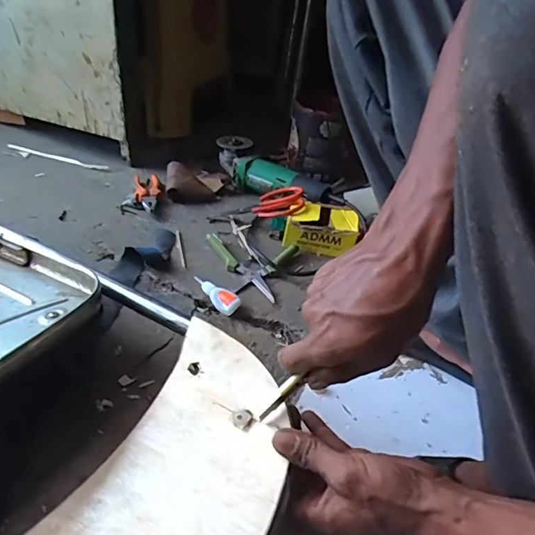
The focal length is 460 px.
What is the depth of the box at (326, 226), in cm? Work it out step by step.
Opposite edges: (283, 229), (361, 229)
Actual size ≈ 13.4 cm
Apparent size = 361 - 283 = 78 px
Depth = focal length × actual size / apparent size = 460 × 13.4 / 78 = 79.0 cm
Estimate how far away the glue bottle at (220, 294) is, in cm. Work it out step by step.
Opposite edges: (194, 278), (241, 302)
Actual size ≈ 7.4 cm
Apparent size = √((241 - 194)² + (302 - 278)²) = 53 px
Depth = focal length × actual size / apparent size = 460 × 7.4 / 53 = 64.2 cm
